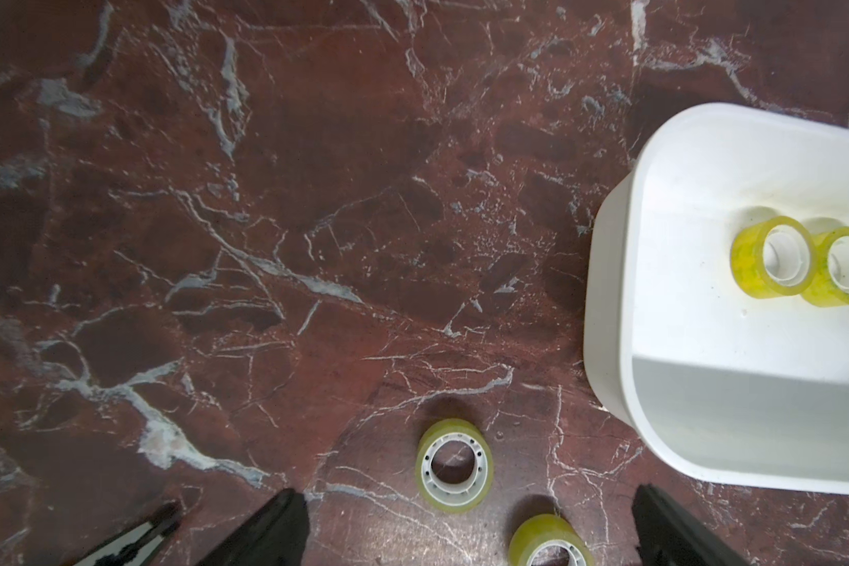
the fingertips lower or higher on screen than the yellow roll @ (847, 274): lower
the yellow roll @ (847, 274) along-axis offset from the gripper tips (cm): 14.8
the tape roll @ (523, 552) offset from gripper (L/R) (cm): right 2.9
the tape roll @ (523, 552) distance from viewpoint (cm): 18.8
